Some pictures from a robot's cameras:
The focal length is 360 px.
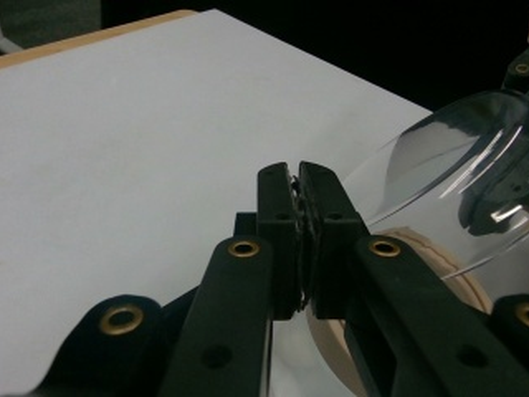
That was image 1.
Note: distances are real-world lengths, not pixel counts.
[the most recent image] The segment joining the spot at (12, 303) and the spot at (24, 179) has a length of 3.8 inches.
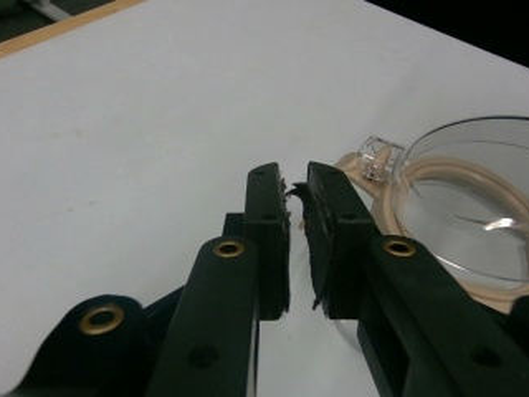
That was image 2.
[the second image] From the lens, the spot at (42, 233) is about 8.8 inches away.
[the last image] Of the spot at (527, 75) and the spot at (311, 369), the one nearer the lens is the spot at (311, 369).
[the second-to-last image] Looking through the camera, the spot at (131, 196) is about 10.5 inches away.
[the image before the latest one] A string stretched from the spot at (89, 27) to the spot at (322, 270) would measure 68.8 inches.
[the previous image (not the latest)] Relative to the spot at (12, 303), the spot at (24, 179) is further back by 2.3 inches.
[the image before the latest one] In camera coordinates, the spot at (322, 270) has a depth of 3.4 inches.
